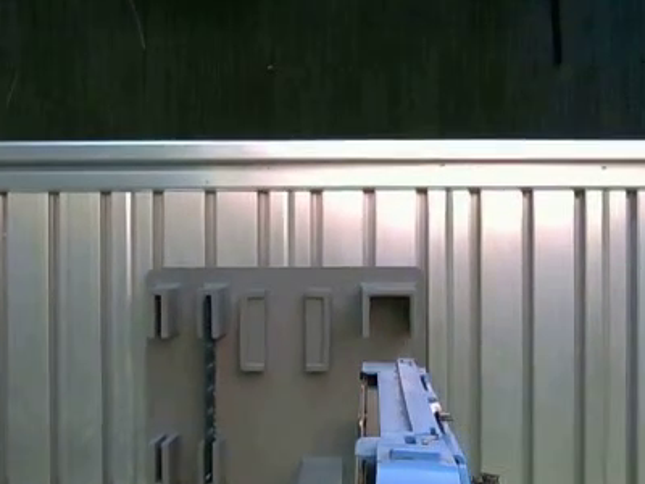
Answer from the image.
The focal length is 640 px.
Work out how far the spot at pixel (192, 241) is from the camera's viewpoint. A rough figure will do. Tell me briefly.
48 cm from the camera.
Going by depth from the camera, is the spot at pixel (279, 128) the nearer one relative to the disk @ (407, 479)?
no
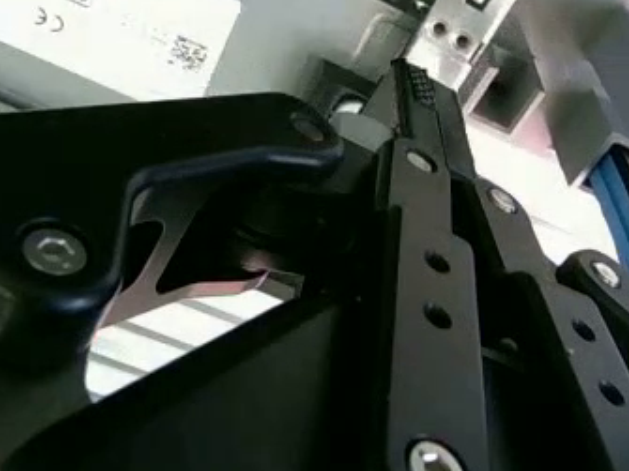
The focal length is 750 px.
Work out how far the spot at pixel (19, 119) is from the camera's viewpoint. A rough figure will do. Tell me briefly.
9 cm from the camera.
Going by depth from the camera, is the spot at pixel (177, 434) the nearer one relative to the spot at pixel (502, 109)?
yes
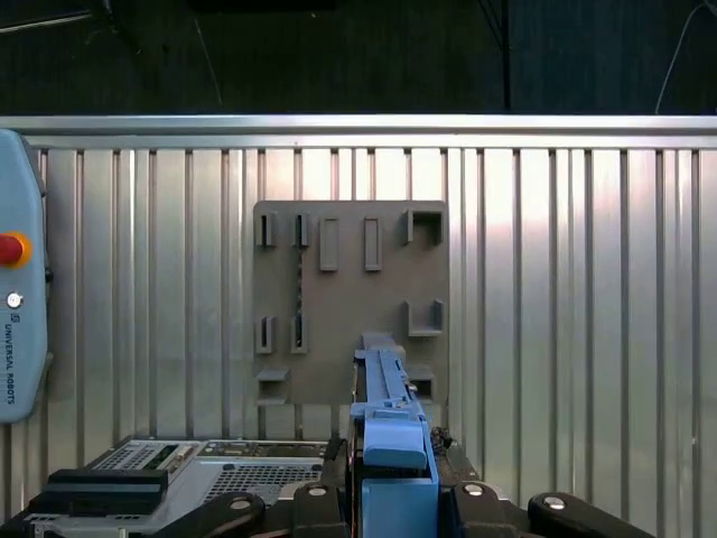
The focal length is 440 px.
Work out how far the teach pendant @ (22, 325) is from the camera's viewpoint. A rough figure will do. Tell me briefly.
43 cm from the camera.
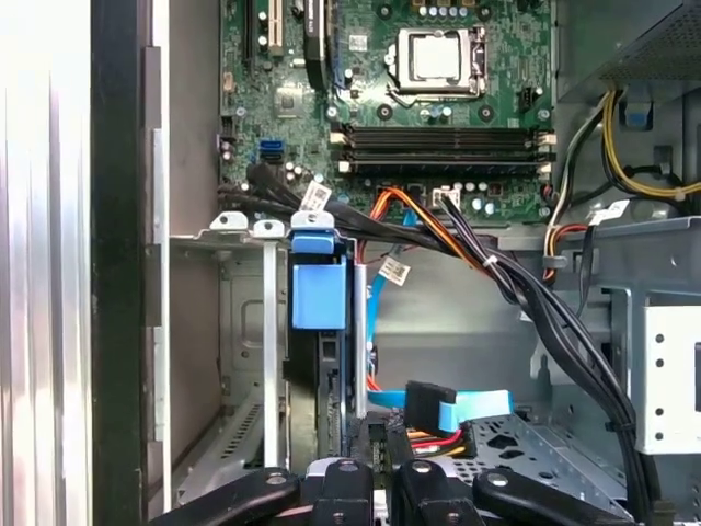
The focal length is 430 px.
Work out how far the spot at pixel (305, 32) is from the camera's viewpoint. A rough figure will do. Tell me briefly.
25 cm from the camera.
